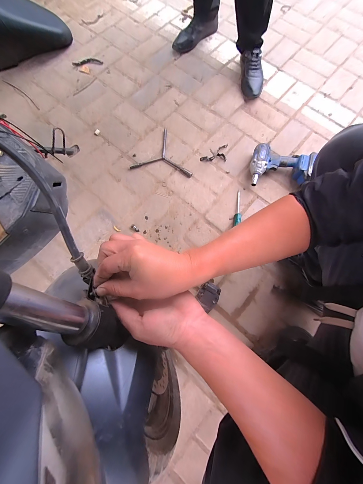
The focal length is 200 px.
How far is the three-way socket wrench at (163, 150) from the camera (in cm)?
78.2
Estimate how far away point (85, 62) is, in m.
0.921
